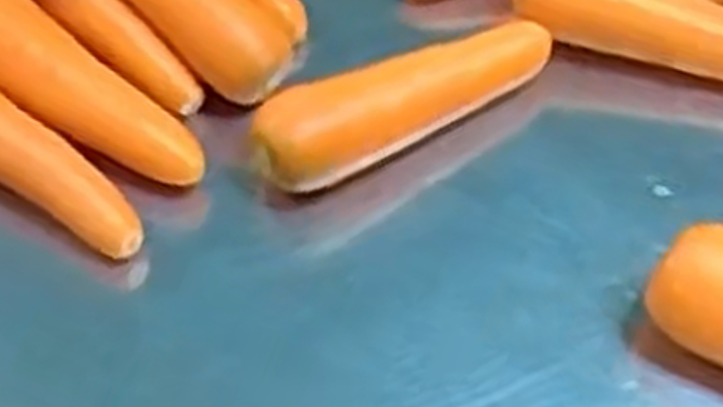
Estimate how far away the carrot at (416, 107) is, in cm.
64.9
